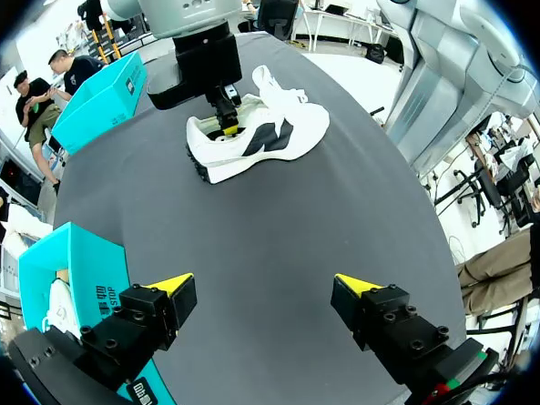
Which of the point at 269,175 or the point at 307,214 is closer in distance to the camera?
the point at 307,214

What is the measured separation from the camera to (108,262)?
8.53 inches

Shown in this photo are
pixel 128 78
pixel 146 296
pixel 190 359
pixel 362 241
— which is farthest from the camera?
pixel 128 78

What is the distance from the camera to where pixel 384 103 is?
1.729 metres

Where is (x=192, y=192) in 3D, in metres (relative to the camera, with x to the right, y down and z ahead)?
(-0.141, -0.019, 0.332)

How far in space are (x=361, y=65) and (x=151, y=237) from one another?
11.057 ft

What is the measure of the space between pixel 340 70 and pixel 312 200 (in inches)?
100.78

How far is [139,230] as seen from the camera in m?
0.295

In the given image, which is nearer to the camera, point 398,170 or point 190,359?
point 190,359

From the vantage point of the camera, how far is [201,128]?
297 millimetres

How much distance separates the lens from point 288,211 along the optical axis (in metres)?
0.323

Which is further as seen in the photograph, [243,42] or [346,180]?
[243,42]

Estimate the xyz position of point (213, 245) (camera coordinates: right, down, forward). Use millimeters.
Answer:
(-90, 68, 293)

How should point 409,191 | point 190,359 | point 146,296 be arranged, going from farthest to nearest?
1. point 409,191
2. point 190,359
3. point 146,296

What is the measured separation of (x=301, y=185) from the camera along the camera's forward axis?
345mm

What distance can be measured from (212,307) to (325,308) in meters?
0.173

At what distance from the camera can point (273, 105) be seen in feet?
0.940

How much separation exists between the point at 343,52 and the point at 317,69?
3.056 m

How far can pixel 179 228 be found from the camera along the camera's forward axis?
302 millimetres

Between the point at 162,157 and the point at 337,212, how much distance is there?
0.374 m

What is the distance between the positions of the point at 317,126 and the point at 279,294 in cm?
31.5

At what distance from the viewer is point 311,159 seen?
0.371 m

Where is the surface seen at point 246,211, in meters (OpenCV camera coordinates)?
(-0.040, 0.015, 0.320)
